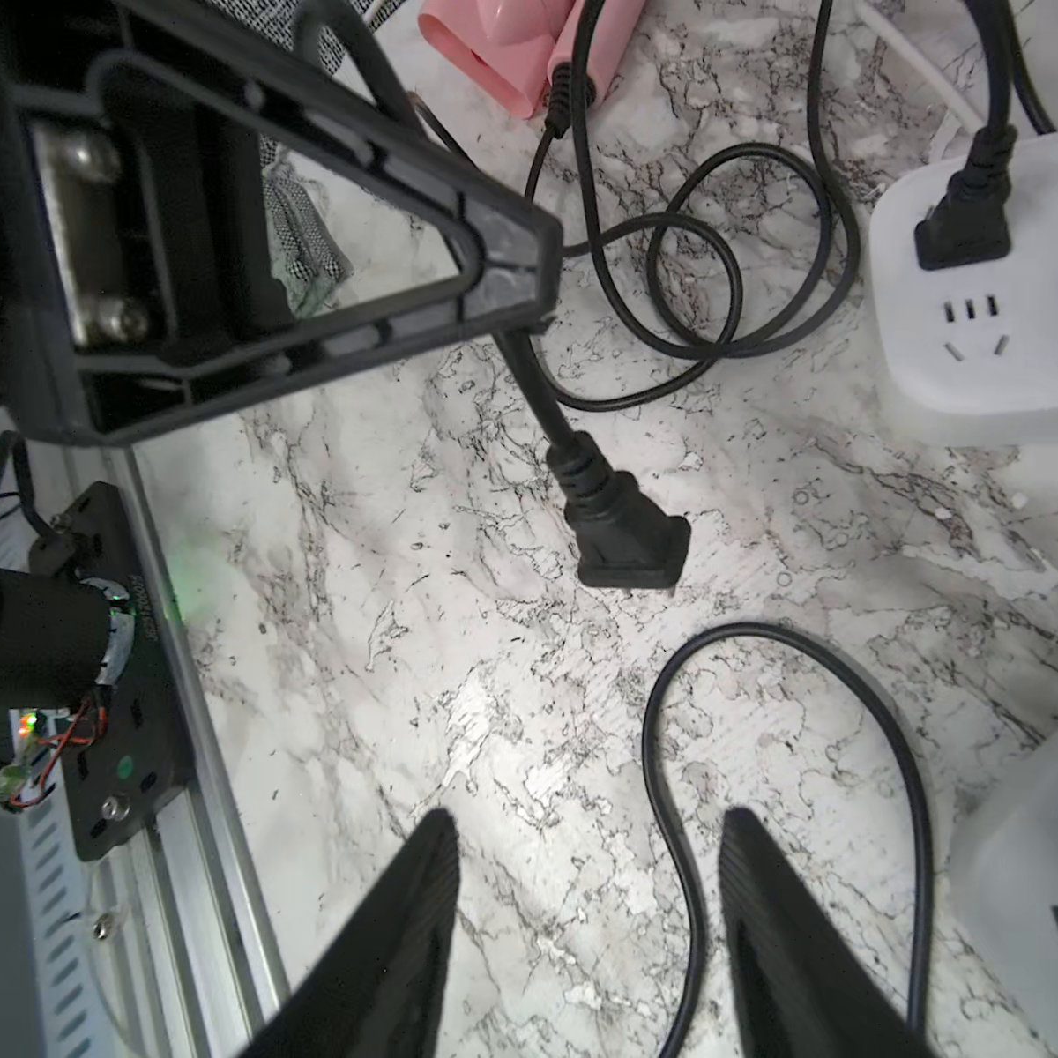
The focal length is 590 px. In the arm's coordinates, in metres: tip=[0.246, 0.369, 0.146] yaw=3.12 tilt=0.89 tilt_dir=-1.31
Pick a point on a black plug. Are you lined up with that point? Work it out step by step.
Black plug: at (962, 233)
Where the gripper would land, going straight down: (715, 804)
Offset right in the image ≈ 0.101 m
Offset up in the image ≈ 0.166 m
Image right, in the arm's axes = (cos(yaw), sin(yaw)) = (cos(3.12), sin(3.12)) = (-1.000, 0.022)
Image up, in the arm's axes = (-sin(yaw), cos(yaw)) = (-0.022, -1.000)
Move = offset right × image right + offset up × image up = 0.101 × (-1.000, 0.022) + 0.166 × (-0.022, -1.000) = (-0.105, -0.164) m
New position = tip + move = (0.246, 0.369) + (-0.105, -0.164) = (0.141, 0.205) m
Length of the move = √((-0.105)² + (-0.164)²) = 0.195 m
Lined up (within 0.02 m)? 0.195 ≥ 0.02, so no
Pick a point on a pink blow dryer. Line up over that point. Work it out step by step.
Pink blow dryer: at (503, 41)
Where the gripper would land, going straight down: (715, 804)
Offset right in the image ≈ -0.080 m
Offset up in the image ≈ 0.348 m
Image right, in the arm's axes = (cos(yaw), sin(yaw)) = (cos(3.12), sin(3.12)) = (-1.000, 0.022)
Image up, in the arm's axes = (-sin(yaw), cos(yaw)) = (-0.022, -1.000)
Move = offset right × image right + offset up × image up = -0.080 × (-1.000, 0.022) + 0.348 × (-0.022, -1.000) = (0.072, -0.350) m
New position = tip + move = (0.246, 0.369) + (0.072, -0.350) = (0.318, 0.019) m
Length of the move = √(0.072² + (-0.350)²) = 0.357 m
Lined up before the move (within 0.02 m)? 0.357 ≥ 0.02, so no
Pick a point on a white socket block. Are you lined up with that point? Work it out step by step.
White socket block: at (997, 365)
Where the gripper would land, going straight down: (715, 804)
Offset right in the image ≈ 0.106 m
Offset up in the image ≈ 0.126 m
Image right, in the arm's axes = (cos(yaw), sin(yaw)) = (cos(3.12), sin(3.12)) = (-1.000, 0.022)
Image up, in the arm's axes = (-sin(yaw), cos(yaw)) = (-0.022, -1.000)
Move = offset right × image right + offset up × image up = 0.106 × (-1.000, 0.022) + 0.126 × (-0.022, -1.000) = (-0.109, -0.124) m
New position = tip + move = (0.246, 0.369) + (-0.109, -0.124) = (0.137, 0.245) m
Length of the move = √((-0.109)² + (-0.124)²) = 0.165 m
Lined up (within 0.02 m)? 0.165 ≥ 0.02, so no
